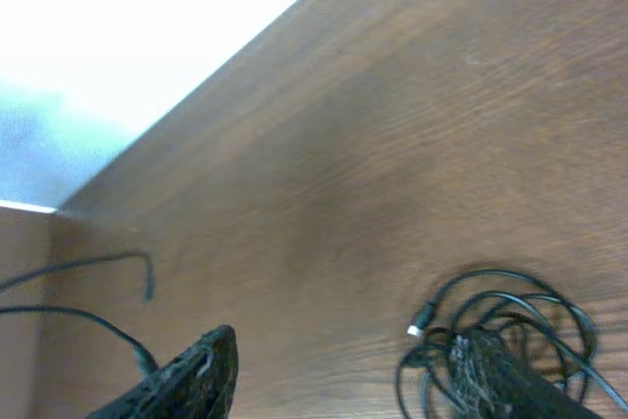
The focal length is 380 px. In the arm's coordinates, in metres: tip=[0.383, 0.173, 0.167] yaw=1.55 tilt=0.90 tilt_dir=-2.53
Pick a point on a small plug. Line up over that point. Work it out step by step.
Small plug: pixel (423, 315)
Spot straight below the gripper: (524, 325)
Offset right in the picture ≈ -0.066 m
Offset up in the picture ≈ 0.005 m
Picture right, in the arm's axes = (cos(yaw), sin(yaw)) = (cos(1.55), sin(1.55)) = (0.021, 1.000)
Picture up, in the arm's axes = (-sin(yaw), cos(yaw)) = (-1.000, 0.021)
Move = offset right · picture right + offset up · picture up = -0.066 · (0.021, 1.000) + 0.005 · (-1.000, 0.021) = (-0.006, -0.066) m
New position = tip + move = (0.383, 0.173) + (-0.006, -0.066) = (0.377, 0.107) m
Distance to move = √((-0.006)² + (-0.066)²) = 0.066 m
Already lined up (within 0.02 m)? 0.066 ≥ 0.02, so no
